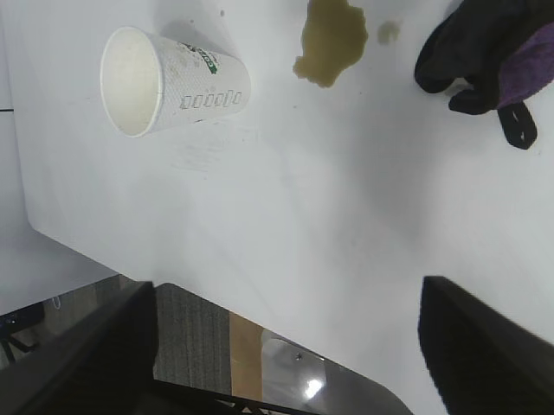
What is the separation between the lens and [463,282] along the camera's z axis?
1.104 feet

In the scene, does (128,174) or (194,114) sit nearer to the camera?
(194,114)

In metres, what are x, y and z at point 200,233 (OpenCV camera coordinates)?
(-0.092, 0.042, 0.512)

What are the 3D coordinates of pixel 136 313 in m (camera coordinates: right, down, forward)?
(-0.034, 0.027, 0.105)

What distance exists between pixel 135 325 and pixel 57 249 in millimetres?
894

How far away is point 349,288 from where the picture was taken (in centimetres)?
39.9

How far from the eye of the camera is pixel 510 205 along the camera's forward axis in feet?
1.012

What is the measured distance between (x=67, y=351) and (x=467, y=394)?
82 mm

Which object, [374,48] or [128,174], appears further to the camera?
[128,174]

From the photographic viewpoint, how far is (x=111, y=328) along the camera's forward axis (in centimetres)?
9.3

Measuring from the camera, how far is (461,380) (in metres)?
0.098

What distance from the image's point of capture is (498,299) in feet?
1.062

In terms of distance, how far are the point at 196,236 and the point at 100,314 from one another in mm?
422

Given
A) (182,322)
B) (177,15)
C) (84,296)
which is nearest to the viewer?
(177,15)

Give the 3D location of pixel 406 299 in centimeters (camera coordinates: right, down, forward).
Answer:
(10.4, 8.4, 36.7)

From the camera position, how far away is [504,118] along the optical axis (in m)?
0.291

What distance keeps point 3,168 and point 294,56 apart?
0.656 metres

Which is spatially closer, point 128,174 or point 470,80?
point 470,80

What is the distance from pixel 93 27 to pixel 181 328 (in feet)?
5.075

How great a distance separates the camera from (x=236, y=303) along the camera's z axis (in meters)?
0.494

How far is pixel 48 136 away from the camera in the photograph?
70.8 cm

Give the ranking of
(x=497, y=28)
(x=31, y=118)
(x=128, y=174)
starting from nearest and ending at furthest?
(x=497, y=28), (x=128, y=174), (x=31, y=118)

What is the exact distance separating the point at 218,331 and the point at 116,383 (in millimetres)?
1728
